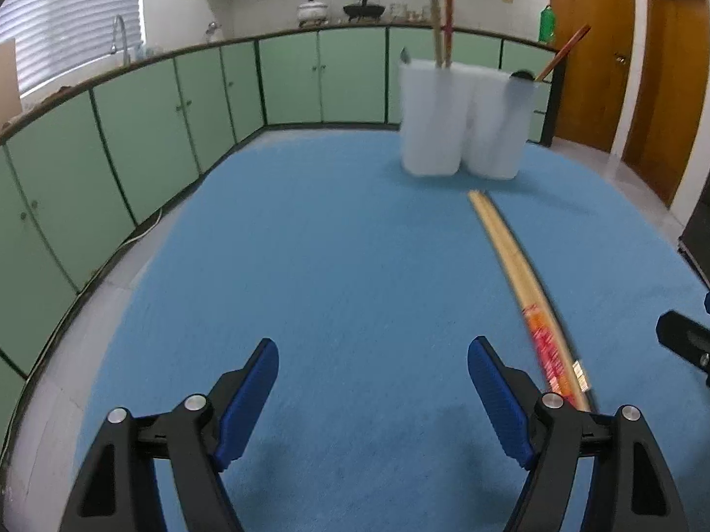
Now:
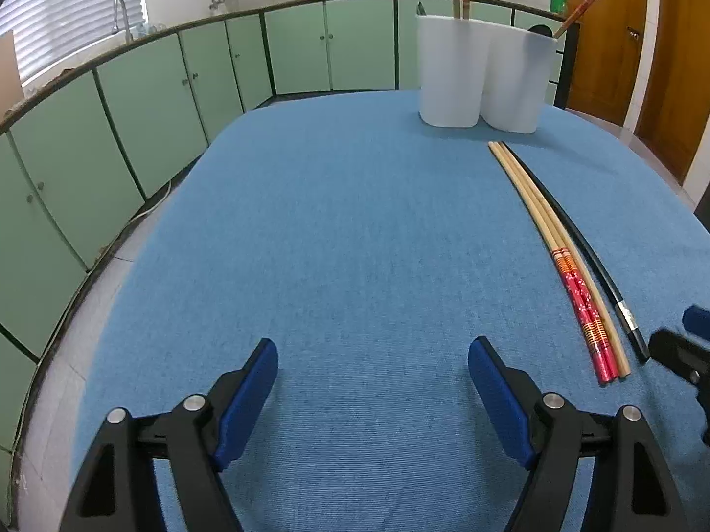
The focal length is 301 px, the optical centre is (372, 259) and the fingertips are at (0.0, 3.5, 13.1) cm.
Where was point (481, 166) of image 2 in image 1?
[459, 219]
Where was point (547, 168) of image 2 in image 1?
[526, 216]
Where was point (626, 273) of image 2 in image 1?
[596, 323]
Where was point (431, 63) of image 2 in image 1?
[413, 114]
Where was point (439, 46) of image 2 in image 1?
[421, 96]
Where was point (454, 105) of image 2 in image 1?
[435, 155]
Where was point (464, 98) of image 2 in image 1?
[444, 147]
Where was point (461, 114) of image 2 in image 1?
[441, 163]
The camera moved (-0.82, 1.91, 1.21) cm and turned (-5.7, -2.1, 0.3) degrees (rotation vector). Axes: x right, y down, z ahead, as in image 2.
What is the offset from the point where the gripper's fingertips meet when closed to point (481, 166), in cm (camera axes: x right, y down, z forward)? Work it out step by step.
Same point in image 1: (459, 219)
Lens distortion: too large to triangulate
Estimated depth ≈ 24.1 cm
Right of the camera ≈ 9.5 cm
Down from the camera ≈ -8.1 cm
Offset = (right, down, depth) − fingertips = (9.5, -8.1, 24.1) − (0.0, 3.5, 13.1) = (9.5, -11.6, 11.0) cm
Would the fingertips close on that exact spot? no
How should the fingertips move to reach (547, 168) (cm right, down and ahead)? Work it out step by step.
Same point in image 1: (526, 216)
Lens distortion: too large to triangulate
Estimated depth ≈ 24.3 cm
Right of the camera ≈ 16.8 cm
Down from the camera ≈ -8.7 cm
Offset = (right, down, depth) − fingertips = (16.8, -8.7, 24.3) − (0.0, 3.5, 13.1) = (16.8, -12.2, 11.2) cm
Would the fingertips close on that exact spot? no
